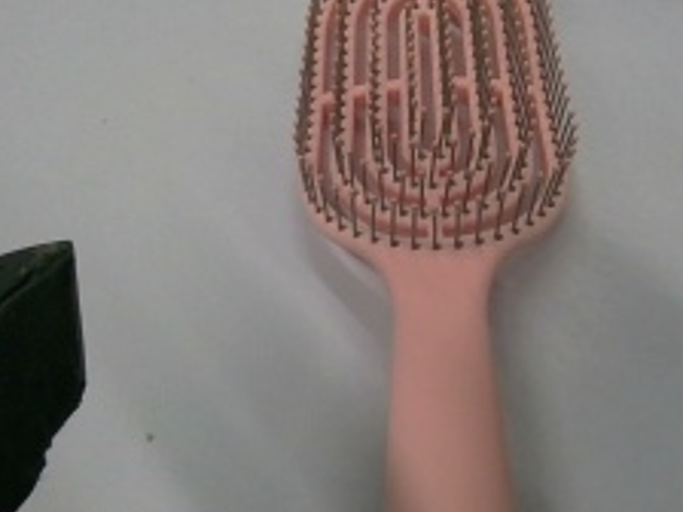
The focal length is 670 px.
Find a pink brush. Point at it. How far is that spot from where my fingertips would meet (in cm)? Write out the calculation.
Where the fingertips would meet: at (389, 251), depth: about 11.2 cm
Pink brush: at (434, 138), depth: about 17.6 cm
Forward = object depth - fingertip depth = 17.6 - 11.2 = 6.4 cm
Right of the fingertips: about 1.7 cm
Down from the fingertips: about -2.6 cm
Distance = sqrt(forward^2 + right^2 + down^2) = sqrt(6.4^2 + 1.7^2 + (-2.6)^2) = 7.1 cm
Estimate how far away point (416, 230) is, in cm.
15.4
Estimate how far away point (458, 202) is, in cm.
16.1
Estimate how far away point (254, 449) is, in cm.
15.0
